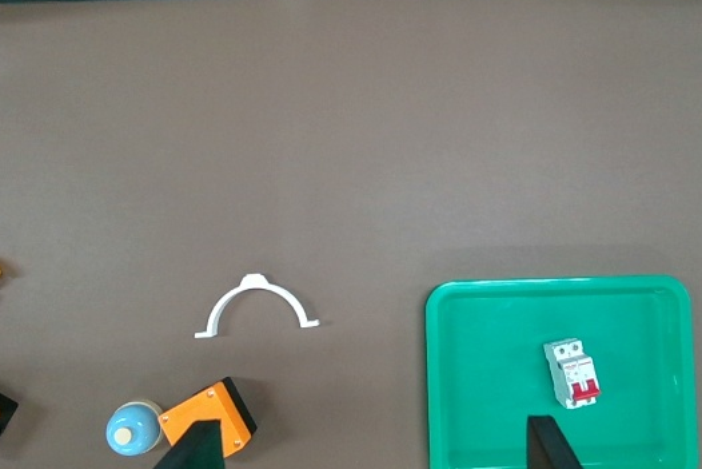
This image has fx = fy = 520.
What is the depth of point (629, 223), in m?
0.673
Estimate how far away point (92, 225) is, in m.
0.652
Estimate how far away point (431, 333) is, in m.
0.636
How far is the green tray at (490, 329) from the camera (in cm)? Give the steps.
Physical span ≈ 32.8 cm
Opposite edges: (428, 391), (692, 380)
Span in pixels = √((692 − 428)² + (391 − 380)²) = 264 px
Distance = focal length × physical span / span in pixels = 520 × 32.8 / 264 = 64.6 cm
